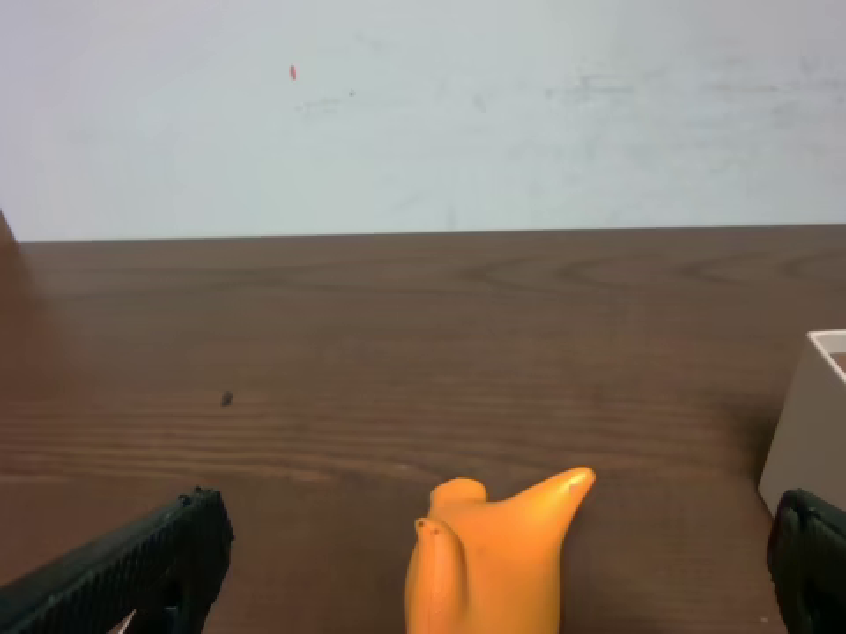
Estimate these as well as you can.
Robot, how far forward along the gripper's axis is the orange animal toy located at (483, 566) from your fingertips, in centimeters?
7.1

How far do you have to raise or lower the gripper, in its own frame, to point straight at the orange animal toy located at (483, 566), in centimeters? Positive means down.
9.4

